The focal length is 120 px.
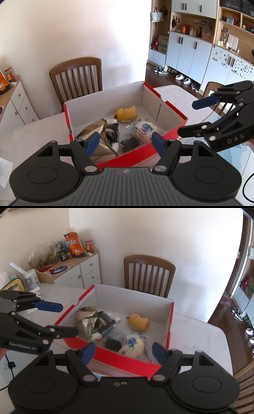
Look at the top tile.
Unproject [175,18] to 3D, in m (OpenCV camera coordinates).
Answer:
(1.055, -1.854, 1.848)

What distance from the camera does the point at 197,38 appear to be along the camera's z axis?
1559 mm

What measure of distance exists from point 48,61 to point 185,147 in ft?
3.426

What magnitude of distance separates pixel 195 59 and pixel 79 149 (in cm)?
232.4

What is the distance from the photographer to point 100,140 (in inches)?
9.89

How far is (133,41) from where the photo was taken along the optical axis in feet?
3.457

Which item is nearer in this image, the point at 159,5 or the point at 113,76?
the point at 113,76

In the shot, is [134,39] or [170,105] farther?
[134,39]

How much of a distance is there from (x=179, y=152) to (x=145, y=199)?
0.064 metres

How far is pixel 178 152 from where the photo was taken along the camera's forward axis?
7.7cm

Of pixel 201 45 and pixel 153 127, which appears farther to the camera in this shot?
pixel 201 45

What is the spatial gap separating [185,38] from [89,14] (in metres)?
1.867

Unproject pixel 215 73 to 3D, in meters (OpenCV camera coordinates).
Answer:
(1.504, -0.534, 1.524)

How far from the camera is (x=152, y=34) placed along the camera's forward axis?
2.525 m

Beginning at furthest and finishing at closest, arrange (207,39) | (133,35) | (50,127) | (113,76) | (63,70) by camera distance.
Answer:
(207,39), (113,76), (133,35), (63,70), (50,127)

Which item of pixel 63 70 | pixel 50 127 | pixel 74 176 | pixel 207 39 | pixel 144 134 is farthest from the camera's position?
pixel 207 39

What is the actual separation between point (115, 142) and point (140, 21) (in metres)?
1.134

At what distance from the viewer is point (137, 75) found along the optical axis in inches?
52.71

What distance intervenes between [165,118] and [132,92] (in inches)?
5.77

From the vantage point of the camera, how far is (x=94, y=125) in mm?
261

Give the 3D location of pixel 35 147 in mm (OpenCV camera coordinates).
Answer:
(-307, 143, 302)

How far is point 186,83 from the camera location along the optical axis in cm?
217.1

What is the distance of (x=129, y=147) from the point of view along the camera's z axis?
0.312m
